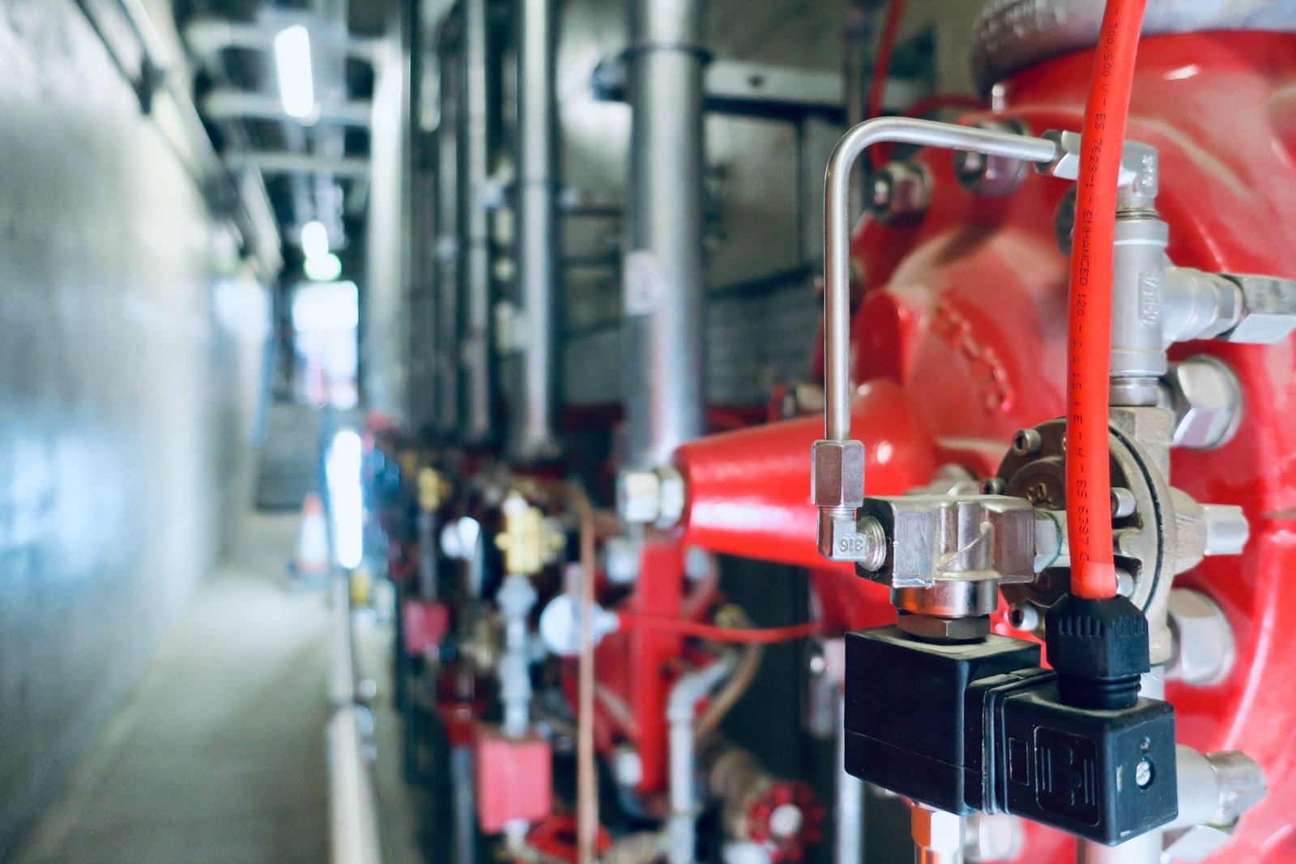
Less than 0.82 m from the camera: is that where the stainless steel hex nut at (1199, 639) is?

Yep.

Depth of the stainless steel tubing at (841, 231) from the viewer in m?

0.349

From the camera, how far is the black plastic connector at (1003, 736) in m?

0.325

Could you work out the distance between the black plastic connector at (1003, 736) and the stainless steel tubing at (841, 231) in m?

0.142

What is the distance between the camera and pixel (1219, 640) in m?

0.392

What depth would a depth sensor at the camera report for pixel (1051, 14) in m?

0.446

At what distance from the camera does pixel (1211, 473) appear in m?

0.406

Can you tell how far pixel (1276, 244) is from the camera in m?

0.403

